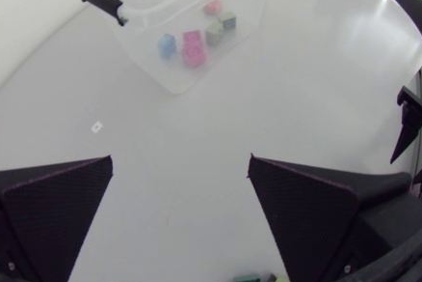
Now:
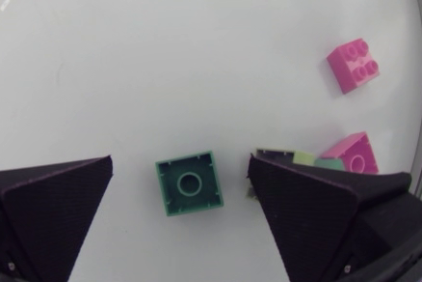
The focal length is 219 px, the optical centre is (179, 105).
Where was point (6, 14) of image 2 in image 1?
[101, 141]
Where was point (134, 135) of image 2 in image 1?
[219, 263]
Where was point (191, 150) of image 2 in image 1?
[248, 271]
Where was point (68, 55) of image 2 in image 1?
[176, 208]
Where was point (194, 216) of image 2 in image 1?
out of view
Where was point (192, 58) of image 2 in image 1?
[255, 225]
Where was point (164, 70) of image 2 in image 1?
[239, 231]
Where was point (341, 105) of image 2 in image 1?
hidden
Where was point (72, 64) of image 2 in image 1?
[179, 215]
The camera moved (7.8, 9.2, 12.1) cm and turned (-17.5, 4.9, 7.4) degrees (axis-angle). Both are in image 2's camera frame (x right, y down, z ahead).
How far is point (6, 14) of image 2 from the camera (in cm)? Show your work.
Same point in image 1: (101, 141)
Lens distortion: too large to triangulate
Depth ≈ 20.1 cm
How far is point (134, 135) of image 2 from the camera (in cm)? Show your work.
Same point in image 1: (219, 263)
Lens distortion: too large to triangulate
Depth ≈ 14.4 cm
